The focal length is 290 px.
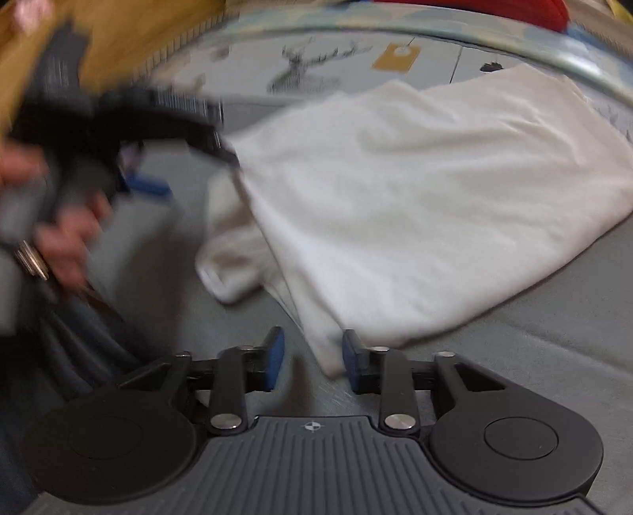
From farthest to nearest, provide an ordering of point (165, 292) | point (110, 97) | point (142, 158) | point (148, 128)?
point (142, 158)
point (165, 292)
point (148, 128)
point (110, 97)

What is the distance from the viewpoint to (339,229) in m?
0.233

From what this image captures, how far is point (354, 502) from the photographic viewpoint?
0.120 feet

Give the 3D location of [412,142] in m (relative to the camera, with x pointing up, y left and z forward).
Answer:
(0.117, -0.095, 0.256)

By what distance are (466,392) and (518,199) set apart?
0.234m

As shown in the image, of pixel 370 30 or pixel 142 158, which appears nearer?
pixel 142 158

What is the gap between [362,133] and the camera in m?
0.273

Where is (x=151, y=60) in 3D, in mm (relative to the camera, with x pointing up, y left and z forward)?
(737, 578, 758)

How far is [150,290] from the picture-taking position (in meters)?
0.280

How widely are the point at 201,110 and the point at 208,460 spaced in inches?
7.02

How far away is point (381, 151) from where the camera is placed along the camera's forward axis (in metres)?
0.261

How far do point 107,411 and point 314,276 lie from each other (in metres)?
0.169

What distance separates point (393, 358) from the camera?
91 mm

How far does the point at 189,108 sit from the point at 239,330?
0.172 meters

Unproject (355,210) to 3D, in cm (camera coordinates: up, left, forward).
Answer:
(4.4, -3.5, 23.8)

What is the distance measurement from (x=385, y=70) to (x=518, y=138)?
0.837 feet

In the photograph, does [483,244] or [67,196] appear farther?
[483,244]

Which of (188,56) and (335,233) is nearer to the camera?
(335,233)

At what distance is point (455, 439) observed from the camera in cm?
4.8

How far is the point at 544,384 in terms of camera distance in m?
0.156

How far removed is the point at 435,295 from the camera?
0.201 metres

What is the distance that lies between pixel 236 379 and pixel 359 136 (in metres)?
0.262

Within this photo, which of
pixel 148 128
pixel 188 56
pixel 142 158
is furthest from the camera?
pixel 188 56
